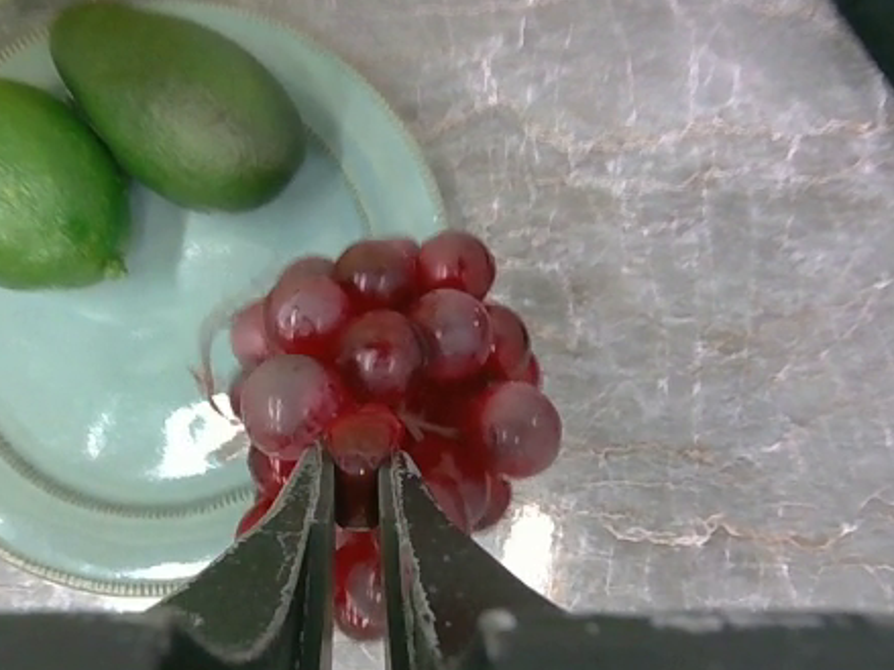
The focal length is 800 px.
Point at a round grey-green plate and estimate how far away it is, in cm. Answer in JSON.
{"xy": [53, 420], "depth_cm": 29.9}
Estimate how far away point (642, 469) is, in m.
0.291
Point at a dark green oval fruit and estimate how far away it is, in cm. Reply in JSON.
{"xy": [190, 110], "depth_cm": 25.1}
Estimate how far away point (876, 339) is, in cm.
28.9
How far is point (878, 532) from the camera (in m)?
0.283
